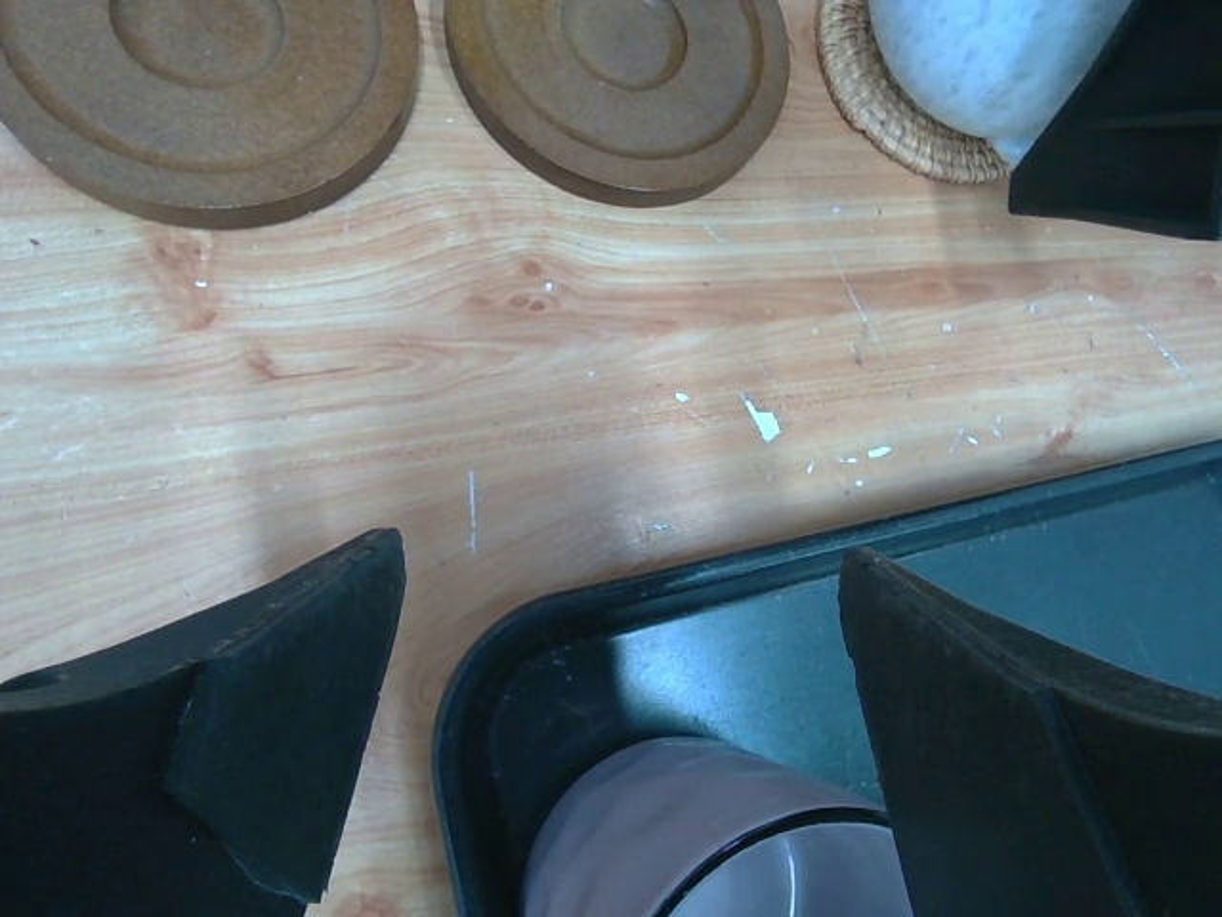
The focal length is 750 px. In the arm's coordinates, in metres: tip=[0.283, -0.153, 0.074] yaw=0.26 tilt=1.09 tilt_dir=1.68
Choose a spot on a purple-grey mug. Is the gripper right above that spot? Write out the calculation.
Purple-grey mug: at (707, 841)
Going straight down, the gripper lands at: (559, 573)
Offset right in the image ~ 0.013 m
Offset up in the image ~ -0.050 m
Image right, in the arm's axes = (cos(yaw), sin(yaw)) = (cos(0.26), sin(0.26)) = (0.966, 0.257)
Image up, in the arm's axes = (-sin(yaw), cos(yaw)) = (-0.257, 0.966)
Move = offset right * image right + offset up * image up = 0.013 * (0.966, 0.257) + (-0.050) * (-0.257, 0.966) = (0.025, -0.045) m
Goal = tip + move = (0.283, -0.153) + (0.025, -0.045) = (0.308, -0.198) m
Distance to move = sqrt(0.025**2 + (-0.045)**2) = 0.051 m
Lined up (within 0.02 m)? 0.051 >= 0.02, so no
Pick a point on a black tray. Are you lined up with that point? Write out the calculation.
Black tray: at (573, 660)
Going straight down, the gripper lands at: (559, 573)
Offset right in the image ~ 0.004 m
Offset up in the image ~ -0.024 m
Image right, in the arm's axes = (cos(yaw), sin(yaw)) = (cos(0.26), sin(0.26)) = (0.966, 0.257)
Image up, in the arm's axes = (-sin(yaw), cos(yaw)) = (-0.257, 0.966)
Move = offset right * image right + offset up * image up = 0.004 * (0.966, 0.257) + (-0.024) * (-0.257, 0.966) = (0.010, -0.022) m
Goal = tip + move = (0.283, -0.153) + (0.010, -0.022) = (0.293, -0.175) m
Distance to move = sqrt(0.010**2 + (-0.022)**2) = 0.024 m
Lined up (within 0.02 m)? 0.024 >= 0.02, so no
